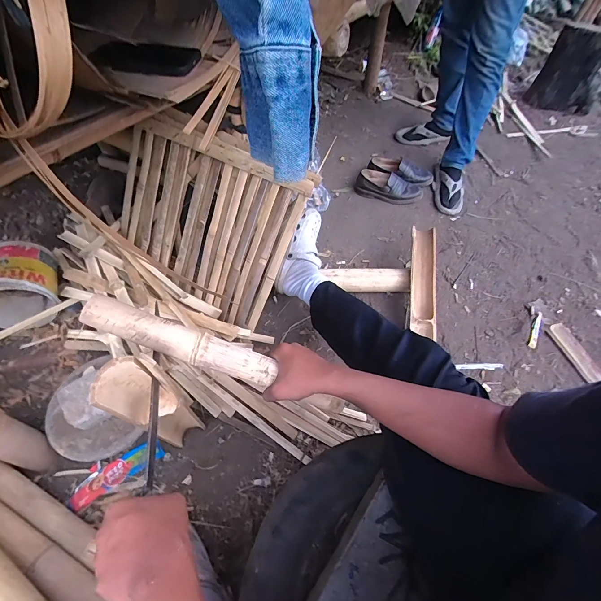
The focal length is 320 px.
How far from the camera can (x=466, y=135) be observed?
125.1 cm

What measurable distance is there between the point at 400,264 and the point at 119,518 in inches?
41.89

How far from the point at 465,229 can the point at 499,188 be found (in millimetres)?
326

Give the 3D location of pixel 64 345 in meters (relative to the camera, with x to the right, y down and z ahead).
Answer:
(-0.661, 0.126, 0.884)

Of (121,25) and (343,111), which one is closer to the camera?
(121,25)

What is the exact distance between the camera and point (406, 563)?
0.459m

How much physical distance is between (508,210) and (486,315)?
22.63 inches

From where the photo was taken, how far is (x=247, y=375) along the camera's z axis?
48.3cm

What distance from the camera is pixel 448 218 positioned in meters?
1.300

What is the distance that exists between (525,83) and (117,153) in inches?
95.21

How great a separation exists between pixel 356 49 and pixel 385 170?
112.7 centimetres

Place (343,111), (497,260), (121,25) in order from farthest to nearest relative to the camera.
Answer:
1. (343,111)
2. (497,260)
3. (121,25)

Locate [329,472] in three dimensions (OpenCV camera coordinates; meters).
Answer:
(0.054, 0.321, 0.587)

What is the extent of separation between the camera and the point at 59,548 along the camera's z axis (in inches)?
24.13

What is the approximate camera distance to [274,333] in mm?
983

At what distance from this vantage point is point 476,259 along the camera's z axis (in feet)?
3.882

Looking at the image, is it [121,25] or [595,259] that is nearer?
[121,25]

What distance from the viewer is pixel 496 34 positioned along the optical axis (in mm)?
1080

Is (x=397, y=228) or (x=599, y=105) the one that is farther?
(x=599, y=105)

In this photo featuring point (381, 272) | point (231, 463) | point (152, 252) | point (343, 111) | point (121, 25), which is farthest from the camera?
point (343, 111)

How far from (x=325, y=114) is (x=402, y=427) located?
1.681 metres

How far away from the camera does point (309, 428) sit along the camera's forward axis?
32.37 inches

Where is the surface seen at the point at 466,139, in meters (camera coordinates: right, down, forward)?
(0.666, -0.646, 1.266)
